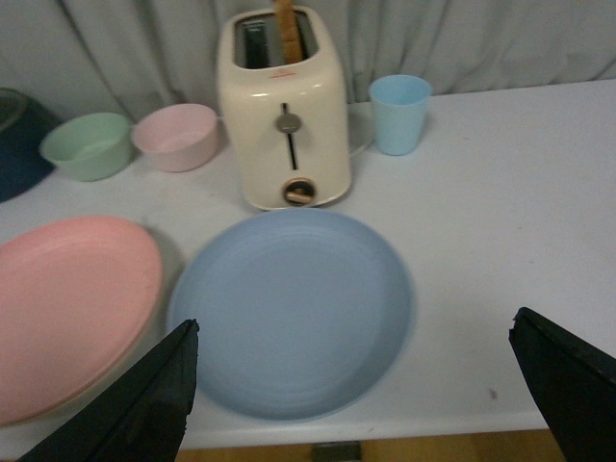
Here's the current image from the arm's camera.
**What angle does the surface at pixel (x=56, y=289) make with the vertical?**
89°

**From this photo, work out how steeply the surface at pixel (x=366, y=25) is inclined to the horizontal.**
89°

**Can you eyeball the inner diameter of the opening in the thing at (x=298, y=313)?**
21.3 centimetres

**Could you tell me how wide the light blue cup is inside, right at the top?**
6.8 centimetres

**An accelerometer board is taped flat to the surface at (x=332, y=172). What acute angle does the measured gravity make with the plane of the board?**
4°

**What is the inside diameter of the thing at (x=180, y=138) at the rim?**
10.7 centimetres

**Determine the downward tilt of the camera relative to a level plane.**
49°

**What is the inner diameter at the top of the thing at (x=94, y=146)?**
10.9 centimetres

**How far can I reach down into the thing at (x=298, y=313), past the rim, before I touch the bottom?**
2.0 centimetres

